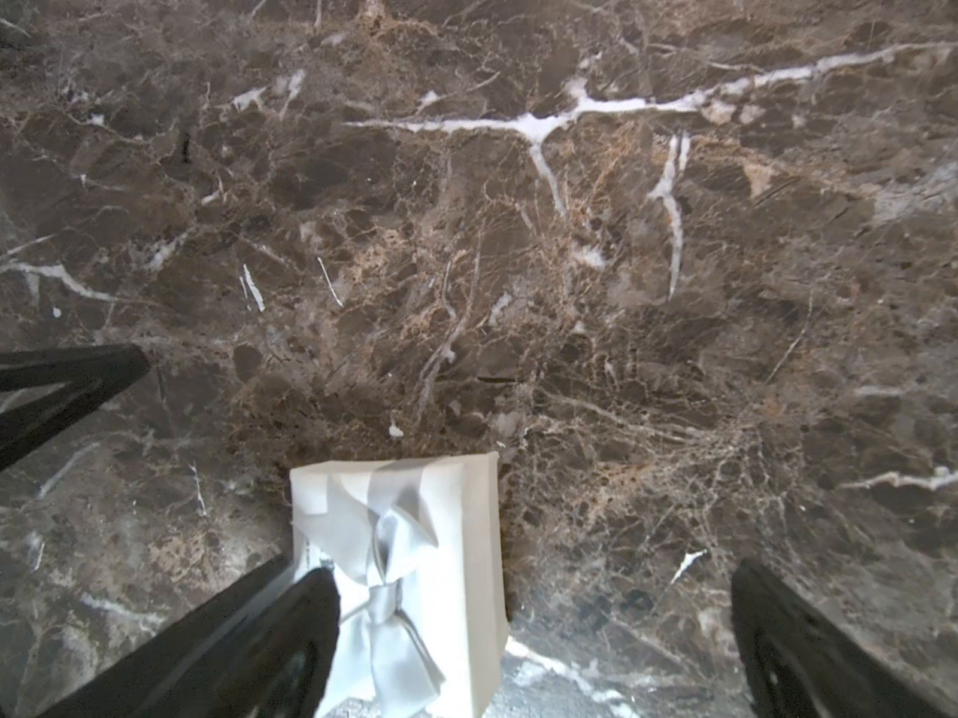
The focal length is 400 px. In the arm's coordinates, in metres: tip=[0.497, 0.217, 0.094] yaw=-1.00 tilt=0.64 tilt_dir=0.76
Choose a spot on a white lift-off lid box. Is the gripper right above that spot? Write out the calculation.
White lift-off lid box: at (452, 602)
Going straight down, the gripper lands at: (559, 515)
Offset right in the picture: about -0.034 m
Offset up in the picture: about -0.020 m
Picture right, in the arm's axes = (cos(yaw), sin(yaw)) = (cos(-1.00), sin(-1.00)) = (0.540, -0.841)
Picture up, in the arm's axes = (-sin(yaw), cos(yaw)) = (0.841, 0.540)
Move = offset right * picture right + offset up * picture up = -0.034 * (0.540, -0.841) + (-0.020) * (0.841, 0.540) = (-0.035, 0.018) m
New position = tip + move = (0.497, 0.217) + (-0.035, 0.018) = (0.462, 0.235) m
Distance to move = sqrt((-0.035)^2 + 0.018^2) = 0.039 m
Lined up (within 0.02 m)? 0.039 >= 0.02, so no
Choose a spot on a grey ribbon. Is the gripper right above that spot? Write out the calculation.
Grey ribbon: at (373, 537)
Going straight down, the gripper lands at: (559, 515)
Offset right in the picture: about -0.062 m
Offset up in the picture: about -0.001 m
Picture right, in the arm's axes = (cos(yaw), sin(yaw)) = (cos(-1.00), sin(-1.00)) = (0.540, -0.841)
Picture up, in the arm's axes = (-sin(yaw), cos(yaw)) = (0.841, 0.540)
Move = offset right * picture right + offset up * picture up = -0.062 * (0.540, -0.841) + (-0.001) * (0.841, 0.540) = (-0.034, 0.052) m
New position = tip + move = (0.497, 0.217) + (-0.034, 0.052) = (0.463, 0.269) m
Distance to move = sqrt((-0.034)^2 + 0.052^2) = 0.062 m
Lined up (within 0.02 m)? 0.062 >= 0.02, so no
